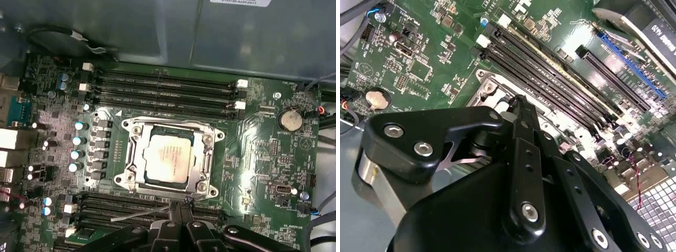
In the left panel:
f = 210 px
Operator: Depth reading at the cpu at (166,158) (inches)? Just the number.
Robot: 7.9
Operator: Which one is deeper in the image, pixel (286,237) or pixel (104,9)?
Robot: pixel (286,237)
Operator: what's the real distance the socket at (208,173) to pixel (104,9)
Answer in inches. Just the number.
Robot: 6.3
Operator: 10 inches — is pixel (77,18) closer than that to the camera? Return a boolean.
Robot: True
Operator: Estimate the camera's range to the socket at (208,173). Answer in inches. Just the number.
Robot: 7.9
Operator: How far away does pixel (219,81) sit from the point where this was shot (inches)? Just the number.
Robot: 8.3
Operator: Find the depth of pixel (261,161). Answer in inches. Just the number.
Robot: 8.1
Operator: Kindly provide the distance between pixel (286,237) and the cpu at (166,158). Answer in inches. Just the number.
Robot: 5.6
